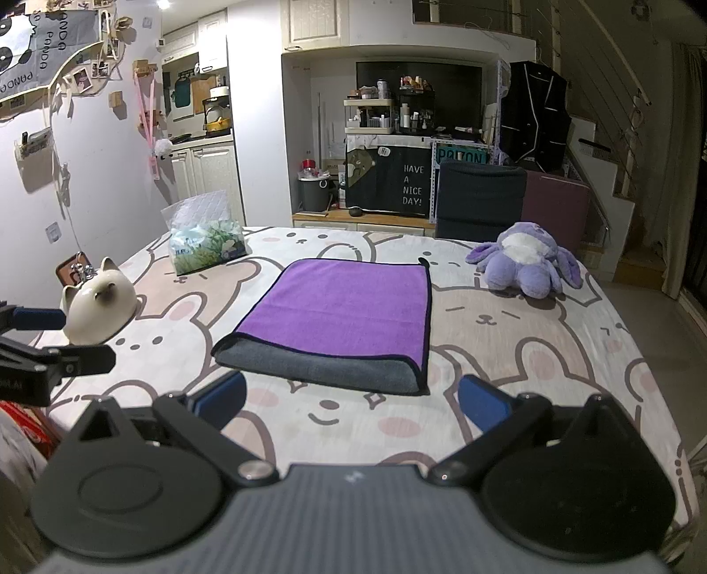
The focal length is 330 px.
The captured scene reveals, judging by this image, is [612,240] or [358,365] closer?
[358,365]

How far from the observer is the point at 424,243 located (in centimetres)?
77.9

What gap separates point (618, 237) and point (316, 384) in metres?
2.601

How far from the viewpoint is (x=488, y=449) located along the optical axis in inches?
2.47

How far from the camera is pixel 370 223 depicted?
2.349 meters

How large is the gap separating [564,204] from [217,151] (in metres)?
2.561

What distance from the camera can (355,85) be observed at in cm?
220.3

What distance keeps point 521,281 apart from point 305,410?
1.420 feet

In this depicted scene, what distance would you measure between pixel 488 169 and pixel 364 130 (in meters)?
1.188

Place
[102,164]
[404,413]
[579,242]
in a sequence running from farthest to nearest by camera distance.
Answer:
[579,242]
[102,164]
[404,413]

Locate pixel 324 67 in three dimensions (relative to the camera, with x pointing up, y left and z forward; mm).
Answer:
(1857, 229, 2146)

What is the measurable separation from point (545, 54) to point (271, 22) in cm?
183.6

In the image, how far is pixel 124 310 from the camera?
52.3cm

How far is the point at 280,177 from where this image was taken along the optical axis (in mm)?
2311

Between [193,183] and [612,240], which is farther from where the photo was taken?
[193,183]

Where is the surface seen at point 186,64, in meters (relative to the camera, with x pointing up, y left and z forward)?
(2.197, 1.562, 2.180)

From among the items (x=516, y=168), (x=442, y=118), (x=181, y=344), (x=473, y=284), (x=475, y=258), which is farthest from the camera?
(x=442, y=118)

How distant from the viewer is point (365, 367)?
0.424 metres

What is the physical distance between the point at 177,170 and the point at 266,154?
0.942 meters

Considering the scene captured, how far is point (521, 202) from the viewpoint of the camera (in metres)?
1.253

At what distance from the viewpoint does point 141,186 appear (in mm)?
1080

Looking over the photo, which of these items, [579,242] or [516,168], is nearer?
[516,168]

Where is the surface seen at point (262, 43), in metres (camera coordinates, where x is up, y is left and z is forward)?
(1.799, 0.641, 1.718)
